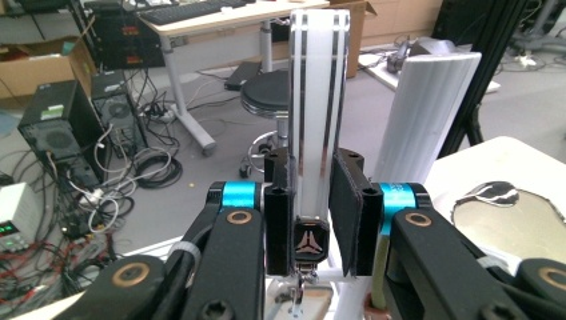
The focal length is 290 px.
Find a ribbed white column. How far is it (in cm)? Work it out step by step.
Position in the image: (429, 112)
Opposite edges: (393, 101), (450, 127)
Size in the image = sqrt((450 - 393)^2 + (127 - 101)^2) = 63 px
Physical size: about 2.0 cm
Depth = focal length * physical size / size in the image = 290 * 2.0 / 63 = 9.2 cm
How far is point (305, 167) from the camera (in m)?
0.098
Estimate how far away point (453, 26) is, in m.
2.561
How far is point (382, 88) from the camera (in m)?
2.094
